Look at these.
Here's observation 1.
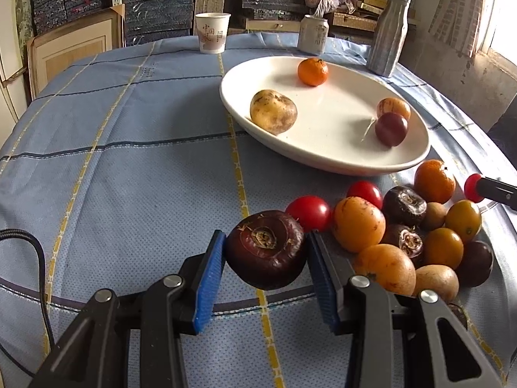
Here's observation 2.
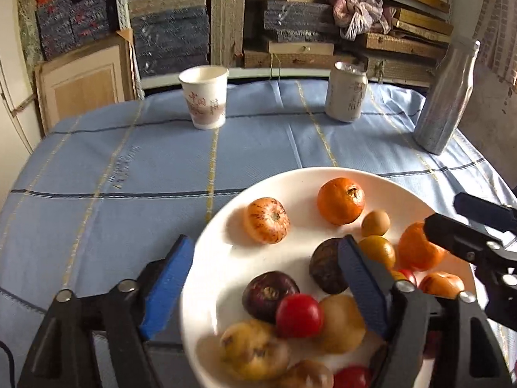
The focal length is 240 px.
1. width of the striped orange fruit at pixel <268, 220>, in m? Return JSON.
{"result_m": 0.038}
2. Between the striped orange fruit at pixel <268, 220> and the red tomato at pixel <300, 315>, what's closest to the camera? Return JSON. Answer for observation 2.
{"result": "red tomato"}
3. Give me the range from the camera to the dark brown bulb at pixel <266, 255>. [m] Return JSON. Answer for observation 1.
{"result_m": 0.106}
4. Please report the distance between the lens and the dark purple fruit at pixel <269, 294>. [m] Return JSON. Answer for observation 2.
{"result_m": 0.154}
